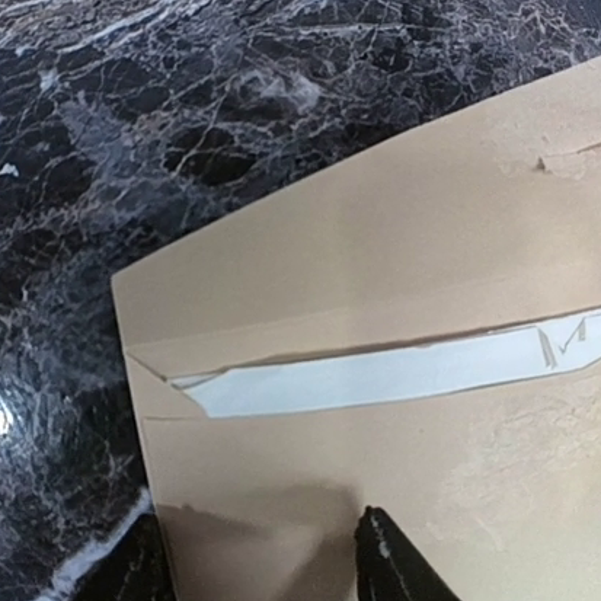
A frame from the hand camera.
- Which side of the gripper jaws is the envelope on in the image, right or left? Format: JSON
- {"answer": "right"}
- Which way — right or left — should the gripper move to line up with the thin white strip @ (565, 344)? Format: JSON
- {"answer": "right"}
- In the image, should the envelope move up or down to reach the thin white strip? Format: JSON
- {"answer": "down"}
- Will the fingertips stop short of the envelope if the gripper is pushed forward 3.1 in? Format: JSON
- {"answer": false}
